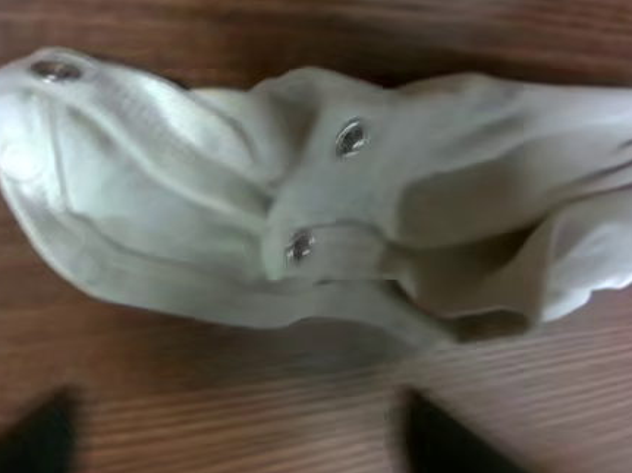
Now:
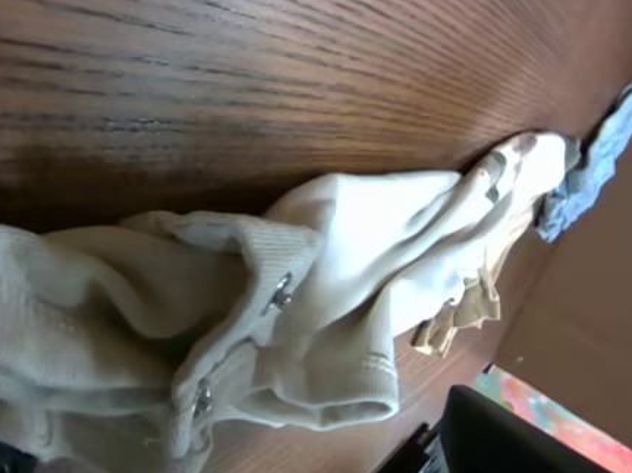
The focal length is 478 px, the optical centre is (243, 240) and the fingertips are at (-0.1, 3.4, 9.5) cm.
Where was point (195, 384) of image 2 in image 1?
[291, 225]
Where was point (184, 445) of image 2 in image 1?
[274, 267]
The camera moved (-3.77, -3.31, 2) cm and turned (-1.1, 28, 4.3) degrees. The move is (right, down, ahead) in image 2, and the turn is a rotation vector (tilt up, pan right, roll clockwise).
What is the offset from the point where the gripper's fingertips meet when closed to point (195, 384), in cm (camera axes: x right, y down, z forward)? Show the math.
Same point in image 1: (291, 225)
Lens distortion: small
Corrected for the turn = (291, 225) rotated by (1.1, -28, -4.3) degrees = (46, 220)
Shift in y = 220 - 384 = -164 px
Pixels from centre = 220 - 240 = -20 px
Depth = (focal length × move down - pixels from centre × move ahead) / shift = (478 × (-3.31) - (-20) × 2) / (-164) = (-1582.18 - (-40)) / (-164) = -1542.18 / (-164) = 9.4 cm
Right of the camera = (x - centre x) × depth / focal length = (195 - 243) × 9.4 / 478 = -0.9 cm
Down from the camera = (y - centre y) × depth / focal length = (384 - 240) × 9.4 / 478 = 2.8 cm
Offset = (right, down, depth) - fingertips = (-0.9, 2.8, 9.4) - (-0.1, 3.4, 9.5) = (-0.8, -0.6, -0.1) cm
Between the fingers? yes
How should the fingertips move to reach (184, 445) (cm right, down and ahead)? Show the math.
Same point in image 1: (274, 267)
Lens distortion: small
Corrected for the turn = (274, 267) rotated by (1.1, -28, -4.3) degrees = (29, 267)
Shift in y = 267 - 445 = -178 px
Pixels from centre = 267 - 240 = 27 px
Depth = (focal length × move down - pixels from centre × move ahead) / shift = (478 × (-3.31) - 27 × 2) / (-178) = (-1582.18 - 54) / (-178) = -1636.18 / (-178) = 9.2 cm
Right of the camera = (x - centre x) × depth / focal length = (184 - 243) × 9.2 / 478 = -1.1 cm
Down from the camera = (y - centre y) × depth / focal length = (445 - 240) × 9.2 / 478 = 3.9 cm
Offset = (right, down, depth) - fingertips = (-1.1, 3.9, 9.2) - (-0.1, 3.4, 9.5) = (-1.0, 0.5, -0.3) cm
Between the fingers? yes
